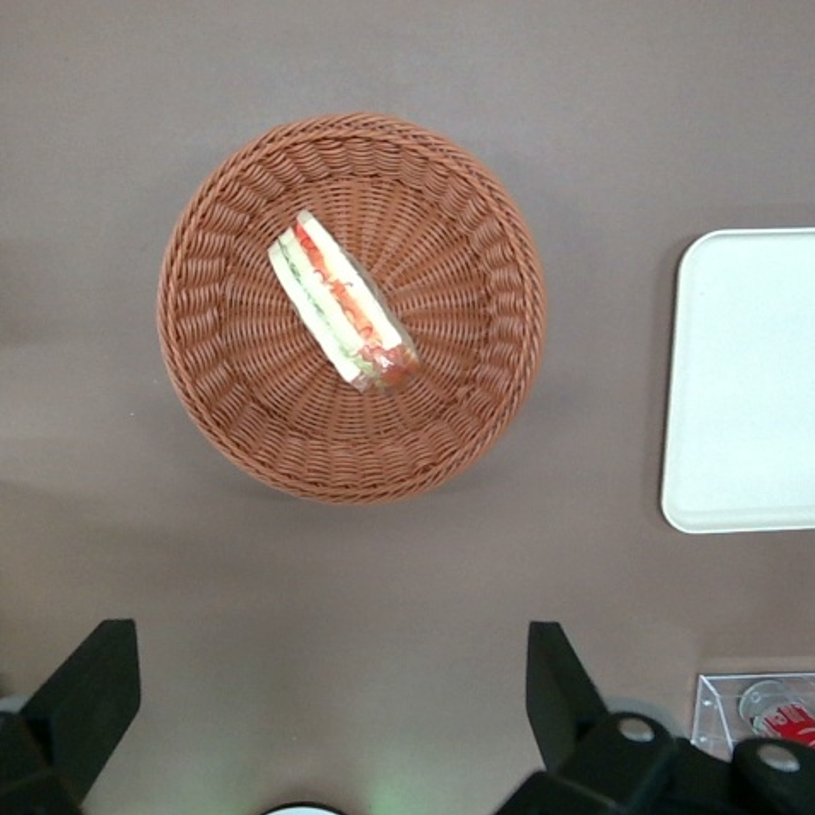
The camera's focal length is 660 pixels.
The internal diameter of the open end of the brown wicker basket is 27.4 cm.
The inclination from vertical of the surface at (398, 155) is 23°.
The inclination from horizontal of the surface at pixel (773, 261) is 0°.
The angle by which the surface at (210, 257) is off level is 61°.
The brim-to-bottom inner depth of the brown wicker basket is 4.4 cm.
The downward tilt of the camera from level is 77°.
